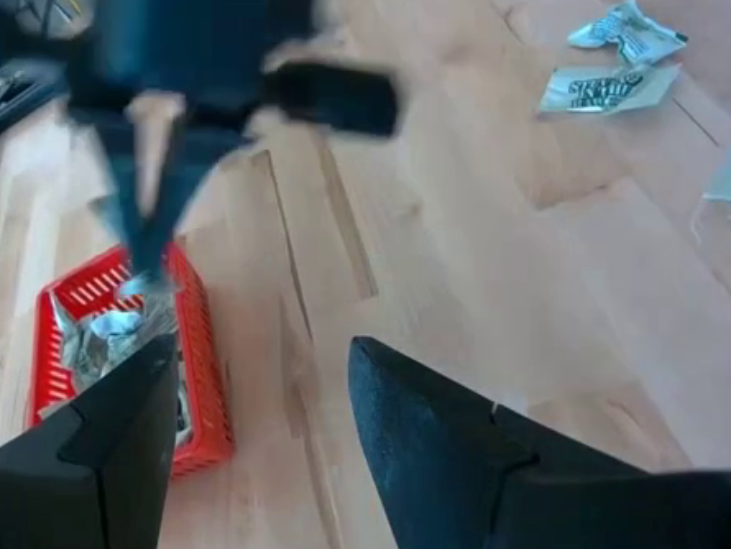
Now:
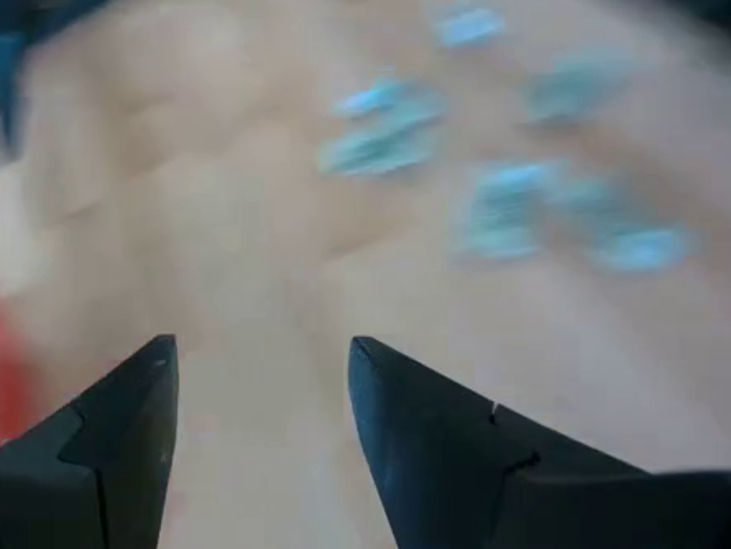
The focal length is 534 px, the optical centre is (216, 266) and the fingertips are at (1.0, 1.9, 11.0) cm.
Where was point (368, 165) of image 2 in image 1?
[596, 105]
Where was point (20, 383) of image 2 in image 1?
[206, 308]
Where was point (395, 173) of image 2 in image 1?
[627, 115]
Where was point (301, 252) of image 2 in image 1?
[503, 202]
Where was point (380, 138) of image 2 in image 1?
[612, 76]
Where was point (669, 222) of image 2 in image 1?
out of view
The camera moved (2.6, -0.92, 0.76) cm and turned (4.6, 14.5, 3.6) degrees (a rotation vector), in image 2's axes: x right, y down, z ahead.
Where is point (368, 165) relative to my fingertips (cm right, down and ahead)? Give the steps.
In image 1: (596, 105)
Lens distortion: small
With the camera's turn undone = (596, 105) rotated by (-4.6, -14.5, -3.6) degrees = (408, 152)
Parallax in x = 408 − 368 = 40 px
Pixels from centre = 408 − 216 = 192 px
Depth = (focal length × move right − pixels from centre × move ahead) / parallax = (534 × 2.6 − 192 × 0.76) / 40 = (1388.4 − 145.92) / 40 = 1242.48 / 40 = 31.1 cm
Right of the camera = (x − centre x) × depth / focal length = (368 − 216) × 31.1 / 534 = 8.9 cm
Down from the camera = (y − centre y) × depth / focal length = (165 − 266) × 31.1 / 534 = -5.9 cm
Offset = (right, down, depth) − fingertips = (8.9, -5.9, 31.1) − (1.0, 1.9, 11.0) = (7.9, -7.8, 20.1) cm
Between the fingers? no
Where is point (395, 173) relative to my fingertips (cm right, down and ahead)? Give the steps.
In image 1: (627, 115)
Lens distortion: small, but the shift is too small to rely on once the turn is undone
Estimated depth ≈ 30.6 cm
Right of the camera = (x − centre x) × depth / focal length = (395 − 216) × 30.6 / 534 = 10.3 cm
Down from the camera = (y − centre y) × depth / focal length = (173 − 266) × 30.6 / 534 = -5.3 cm
Offset = (right, down, depth) − fingertips = (10.3, -5.3, 30.6) − (1.0, 1.9, 11.0) = (9.3, -7.2, 19.6) cm
Between the fingers? no
